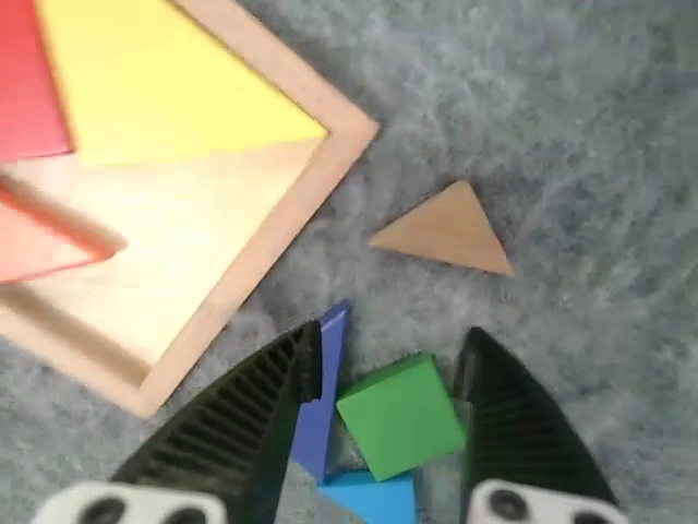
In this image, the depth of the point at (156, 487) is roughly 77 mm.
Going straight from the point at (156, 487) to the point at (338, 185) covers 97 mm.
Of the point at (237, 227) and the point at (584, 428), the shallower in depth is the point at (237, 227).
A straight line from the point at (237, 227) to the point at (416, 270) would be 58 mm long.
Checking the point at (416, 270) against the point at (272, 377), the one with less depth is the point at (272, 377).
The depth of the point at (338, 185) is 150 mm.
